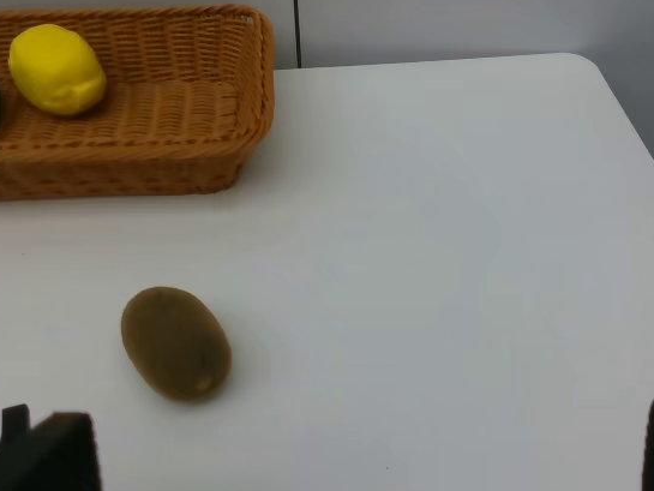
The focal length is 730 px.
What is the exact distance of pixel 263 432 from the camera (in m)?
0.41

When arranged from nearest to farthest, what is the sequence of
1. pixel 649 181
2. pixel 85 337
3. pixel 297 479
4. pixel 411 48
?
pixel 297 479, pixel 85 337, pixel 649 181, pixel 411 48

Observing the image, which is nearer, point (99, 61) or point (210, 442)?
point (210, 442)

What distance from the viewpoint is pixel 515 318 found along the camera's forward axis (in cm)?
47.2

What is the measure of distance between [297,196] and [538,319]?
19.9cm

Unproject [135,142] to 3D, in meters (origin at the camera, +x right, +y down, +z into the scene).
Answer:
(-0.127, -0.069, 0.494)

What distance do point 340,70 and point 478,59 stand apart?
0.434 ft

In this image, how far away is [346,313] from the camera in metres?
0.47

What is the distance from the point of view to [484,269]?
0.50m

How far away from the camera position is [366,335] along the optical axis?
0.46 metres

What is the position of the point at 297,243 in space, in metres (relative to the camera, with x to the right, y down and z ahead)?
(-0.021, -0.002, 0.520)

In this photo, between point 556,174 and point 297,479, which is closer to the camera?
point 297,479

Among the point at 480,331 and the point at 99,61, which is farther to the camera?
the point at 99,61

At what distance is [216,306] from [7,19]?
32.1 cm

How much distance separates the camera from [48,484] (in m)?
0.10

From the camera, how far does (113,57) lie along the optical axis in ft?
2.09

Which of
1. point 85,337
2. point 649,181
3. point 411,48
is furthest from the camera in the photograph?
point 411,48

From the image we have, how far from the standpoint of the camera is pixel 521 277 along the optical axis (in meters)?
0.50

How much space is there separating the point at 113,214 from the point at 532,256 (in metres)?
0.30

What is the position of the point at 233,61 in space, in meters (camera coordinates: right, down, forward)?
(-0.081, -0.159, 0.642)

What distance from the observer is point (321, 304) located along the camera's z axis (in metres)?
0.48

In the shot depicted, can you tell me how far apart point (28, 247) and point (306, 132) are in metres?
0.23

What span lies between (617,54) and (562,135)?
0.16 m
